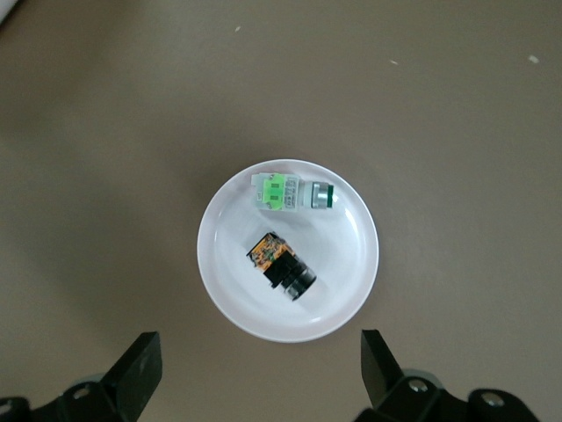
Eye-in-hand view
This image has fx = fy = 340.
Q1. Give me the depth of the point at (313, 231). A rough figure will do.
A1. ~35 cm

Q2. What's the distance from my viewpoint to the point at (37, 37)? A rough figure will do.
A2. ~39 cm

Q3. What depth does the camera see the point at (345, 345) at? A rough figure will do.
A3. ~35 cm

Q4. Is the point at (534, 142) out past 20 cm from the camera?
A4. yep

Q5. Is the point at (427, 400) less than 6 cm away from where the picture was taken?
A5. nope

